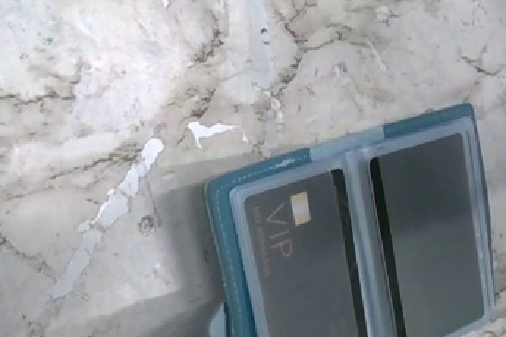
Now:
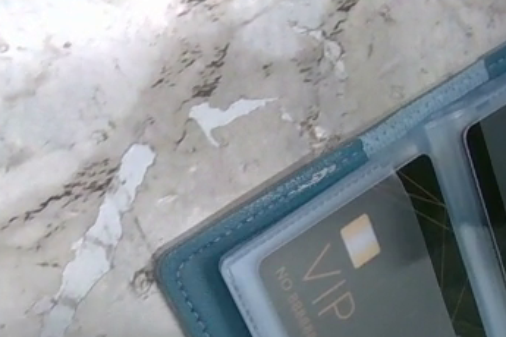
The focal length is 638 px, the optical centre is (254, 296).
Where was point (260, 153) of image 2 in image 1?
[227, 158]
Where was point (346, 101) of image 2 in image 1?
[282, 137]
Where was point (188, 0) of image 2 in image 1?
[194, 60]
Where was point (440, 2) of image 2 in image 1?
[343, 88]
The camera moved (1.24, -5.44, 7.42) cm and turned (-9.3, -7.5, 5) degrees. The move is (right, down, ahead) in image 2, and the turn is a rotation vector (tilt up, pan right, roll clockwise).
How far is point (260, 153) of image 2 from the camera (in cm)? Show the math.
Same point in image 1: (227, 158)
Lens distortion: small
Without the rotation = (227, 158) rotated by (9.3, 7.5, -5) degrees = (294, 44)
Shift in y = 44 - 153 = -109 px
Pixels from centre = 44 - 296 = -252 px
Depth = (focal length * move down - pixels from centre * move ahead) / shift = (638 * (-5.44) - (-252) * 7.42) / (-109) = (-3470.72 - (-1869.84)) / (-109) = -1600.88 / (-109) = 14.7 cm
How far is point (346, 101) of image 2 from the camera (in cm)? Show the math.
Same point in image 1: (282, 137)
Lens distortion: small
Without the rotation = (282, 137) rotated by (9.3, 7.5, -5) degrees = (351, 12)
Shift in y = 12 - 101 = -89 px
Pixels from centre = 12 - 296 = -284 px
Depth = (focal length * move down - pixels from centre * move ahead) / shift = (638 * (-5.44) - (-284) * 7.42) / (-89) = (-3470.72 - (-2107.28)) / (-89) = -1363.44 / (-89) = 15.3 cm
